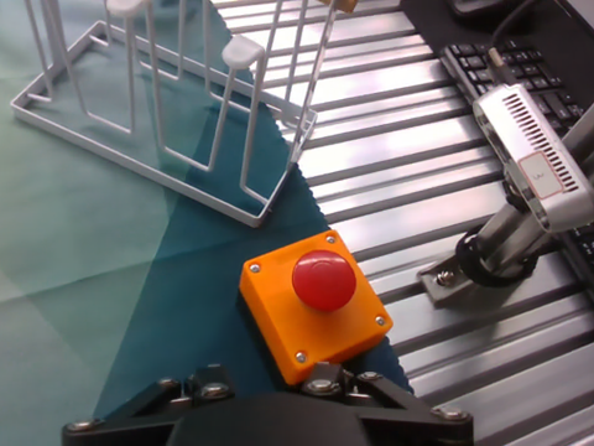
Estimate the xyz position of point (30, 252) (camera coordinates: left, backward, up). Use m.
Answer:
(0.196, -0.406, -0.021)

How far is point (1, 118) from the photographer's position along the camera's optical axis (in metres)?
0.462

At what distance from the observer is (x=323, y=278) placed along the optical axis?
1.112 ft

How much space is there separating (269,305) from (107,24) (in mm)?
331

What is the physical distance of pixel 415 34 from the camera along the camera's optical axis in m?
0.622

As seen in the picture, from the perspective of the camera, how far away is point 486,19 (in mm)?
632

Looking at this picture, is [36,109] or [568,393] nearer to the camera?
[568,393]

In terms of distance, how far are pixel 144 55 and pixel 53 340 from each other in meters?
0.282

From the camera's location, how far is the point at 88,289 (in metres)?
0.398

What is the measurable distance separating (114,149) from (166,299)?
145 mm

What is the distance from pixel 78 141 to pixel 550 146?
0.354 metres

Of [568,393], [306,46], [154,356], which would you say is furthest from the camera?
[306,46]

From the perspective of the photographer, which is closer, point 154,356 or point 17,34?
point 154,356

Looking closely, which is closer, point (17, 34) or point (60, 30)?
point (60, 30)

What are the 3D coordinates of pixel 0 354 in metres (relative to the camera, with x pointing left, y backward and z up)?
(0.195, -0.364, -0.087)

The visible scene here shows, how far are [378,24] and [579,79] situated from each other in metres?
0.223

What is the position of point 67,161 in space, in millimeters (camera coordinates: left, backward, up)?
(187, -451, 50)

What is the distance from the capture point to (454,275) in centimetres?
44.8

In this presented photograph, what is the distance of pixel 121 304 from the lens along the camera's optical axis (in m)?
0.397

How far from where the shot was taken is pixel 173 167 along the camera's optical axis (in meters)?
0.467

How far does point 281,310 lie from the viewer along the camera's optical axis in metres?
0.347

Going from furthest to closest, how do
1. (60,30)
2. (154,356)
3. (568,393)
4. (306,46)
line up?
(306,46) > (60,30) > (568,393) > (154,356)

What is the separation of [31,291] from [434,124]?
1.272ft
